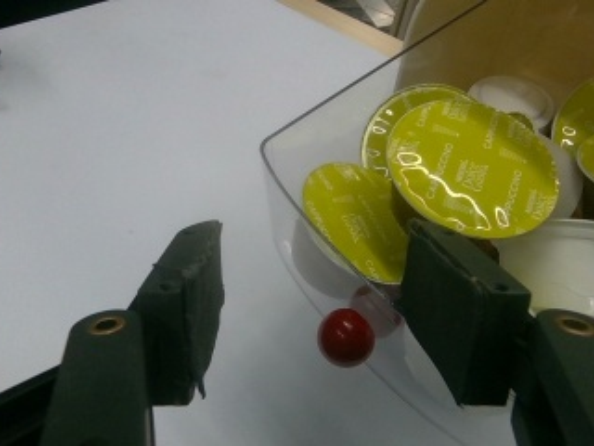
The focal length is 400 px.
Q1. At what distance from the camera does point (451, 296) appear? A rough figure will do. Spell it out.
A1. Eight centimetres

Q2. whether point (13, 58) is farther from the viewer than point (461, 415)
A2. Yes

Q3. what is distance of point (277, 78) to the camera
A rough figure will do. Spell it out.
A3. Forty-three centimetres

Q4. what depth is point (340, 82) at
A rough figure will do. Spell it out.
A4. Forty-four centimetres

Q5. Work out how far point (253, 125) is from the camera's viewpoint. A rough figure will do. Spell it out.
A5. Thirty-eight centimetres

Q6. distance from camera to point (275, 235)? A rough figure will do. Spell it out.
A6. Twenty-eight centimetres

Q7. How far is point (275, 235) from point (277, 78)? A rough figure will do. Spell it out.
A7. Twenty-two centimetres

